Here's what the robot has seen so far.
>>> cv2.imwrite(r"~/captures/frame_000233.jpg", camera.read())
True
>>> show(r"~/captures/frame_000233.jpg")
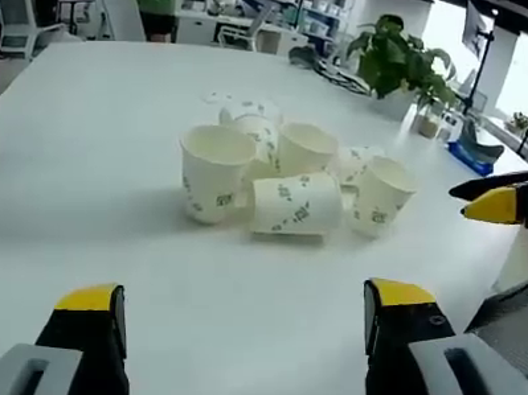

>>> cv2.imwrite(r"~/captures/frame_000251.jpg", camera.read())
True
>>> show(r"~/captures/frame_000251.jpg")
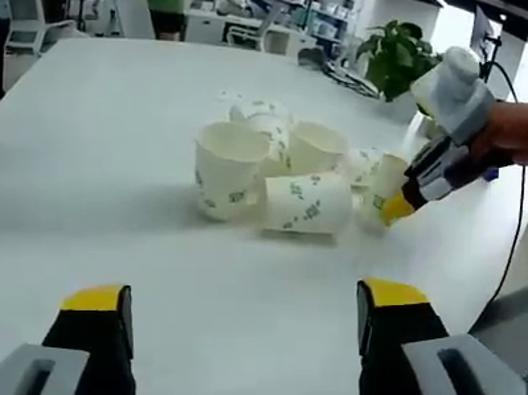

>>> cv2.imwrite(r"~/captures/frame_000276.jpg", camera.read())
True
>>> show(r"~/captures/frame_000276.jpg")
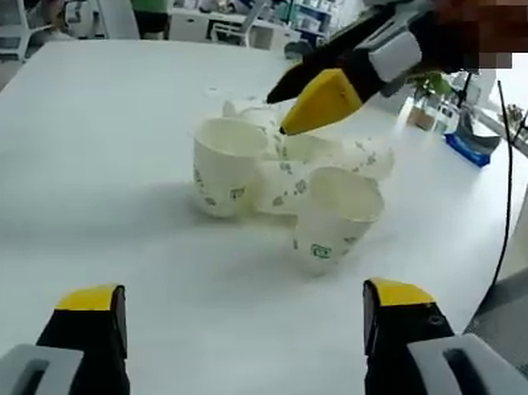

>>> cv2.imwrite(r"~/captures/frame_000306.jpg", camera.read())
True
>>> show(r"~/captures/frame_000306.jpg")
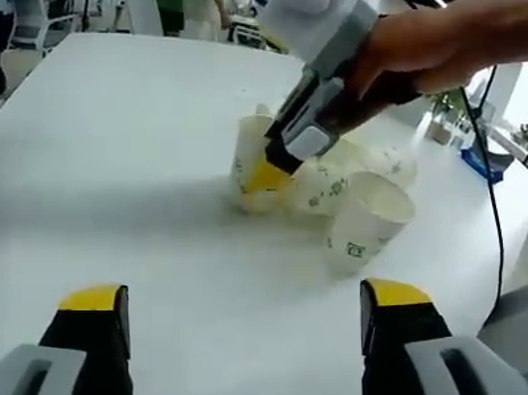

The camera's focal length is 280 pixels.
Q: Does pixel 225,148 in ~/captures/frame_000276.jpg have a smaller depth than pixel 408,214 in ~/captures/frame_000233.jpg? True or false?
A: True
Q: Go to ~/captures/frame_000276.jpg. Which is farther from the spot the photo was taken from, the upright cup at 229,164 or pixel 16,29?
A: pixel 16,29
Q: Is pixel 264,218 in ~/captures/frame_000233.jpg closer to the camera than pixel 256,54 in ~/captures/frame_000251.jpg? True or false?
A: True
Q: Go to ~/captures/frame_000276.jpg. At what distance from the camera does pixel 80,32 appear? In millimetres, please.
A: 2814
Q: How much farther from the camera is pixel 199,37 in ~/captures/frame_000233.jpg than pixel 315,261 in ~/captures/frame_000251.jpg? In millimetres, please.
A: 2145
